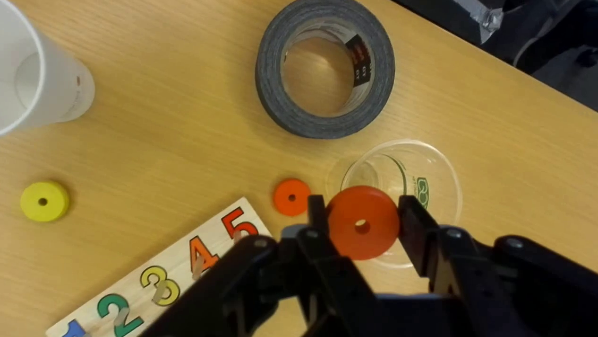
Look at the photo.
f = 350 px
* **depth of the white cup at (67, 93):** 25.2 centimeters
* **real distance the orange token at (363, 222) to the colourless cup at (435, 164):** 18.4 centimeters
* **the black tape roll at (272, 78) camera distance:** 29.0 centimeters
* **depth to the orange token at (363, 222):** 17.0 centimeters
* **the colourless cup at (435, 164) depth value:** 32.4 centimeters
